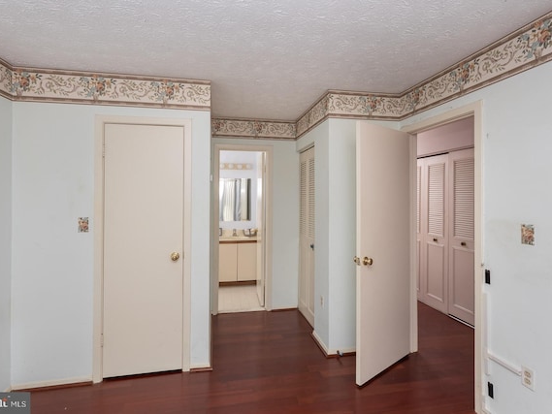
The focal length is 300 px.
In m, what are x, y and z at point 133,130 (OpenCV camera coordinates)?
(-1.11, -0.59, 2.35)

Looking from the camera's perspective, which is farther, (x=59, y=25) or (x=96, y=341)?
(x=96, y=341)

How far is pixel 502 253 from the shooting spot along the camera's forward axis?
6.05 ft

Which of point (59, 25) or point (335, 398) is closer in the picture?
point (59, 25)

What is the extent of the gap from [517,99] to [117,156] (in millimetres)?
2670

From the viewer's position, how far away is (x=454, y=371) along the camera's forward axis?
2.49 m

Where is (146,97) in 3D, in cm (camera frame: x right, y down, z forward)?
(-101, -86, 237)

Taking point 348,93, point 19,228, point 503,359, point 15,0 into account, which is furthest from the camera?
point 348,93

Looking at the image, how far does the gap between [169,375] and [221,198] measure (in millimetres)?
3285

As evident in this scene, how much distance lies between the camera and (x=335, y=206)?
2.70 metres

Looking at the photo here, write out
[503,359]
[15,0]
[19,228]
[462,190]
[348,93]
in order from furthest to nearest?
[462,190]
[348,93]
[19,228]
[503,359]
[15,0]

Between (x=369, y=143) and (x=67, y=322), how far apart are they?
2.64 m

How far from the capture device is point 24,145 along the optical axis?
2.21 m

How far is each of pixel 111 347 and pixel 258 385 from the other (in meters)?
1.17

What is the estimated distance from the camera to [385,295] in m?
2.45

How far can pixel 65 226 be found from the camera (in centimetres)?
226

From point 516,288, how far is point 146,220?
2508 mm

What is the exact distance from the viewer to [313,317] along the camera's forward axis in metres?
3.23

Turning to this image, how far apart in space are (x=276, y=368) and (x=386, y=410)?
2.89ft

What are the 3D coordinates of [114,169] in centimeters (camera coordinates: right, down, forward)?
(-124, -29, 232)

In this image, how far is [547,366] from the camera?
1595 millimetres

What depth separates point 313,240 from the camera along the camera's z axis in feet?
10.9

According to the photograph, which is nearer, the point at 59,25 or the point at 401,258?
the point at 59,25
